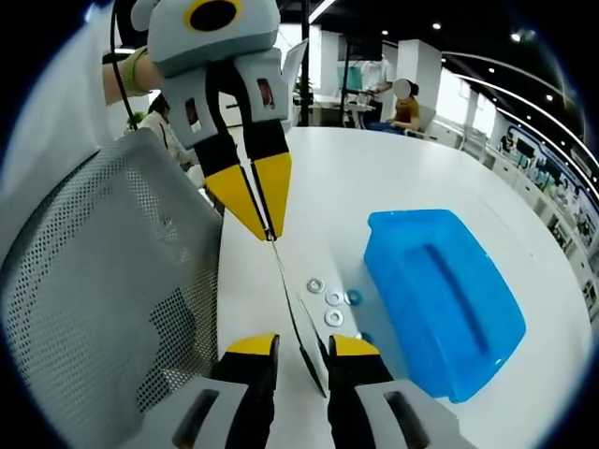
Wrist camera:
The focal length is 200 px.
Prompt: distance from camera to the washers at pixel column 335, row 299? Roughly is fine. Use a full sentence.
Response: From where the picture was taken, the washers at pixel column 335, row 299 is about 7 in away.

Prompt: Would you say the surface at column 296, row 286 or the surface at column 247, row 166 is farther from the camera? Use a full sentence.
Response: Of the surface at column 296, row 286 and the surface at column 247, row 166, the one sitting further away is the surface at column 247, row 166.

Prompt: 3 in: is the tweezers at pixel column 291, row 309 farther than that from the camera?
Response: Yes

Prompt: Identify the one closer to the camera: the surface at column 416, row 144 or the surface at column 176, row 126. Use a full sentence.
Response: Of the surface at column 416, row 144 and the surface at column 176, row 126, nearest the camera position is the surface at column 176, row 126.

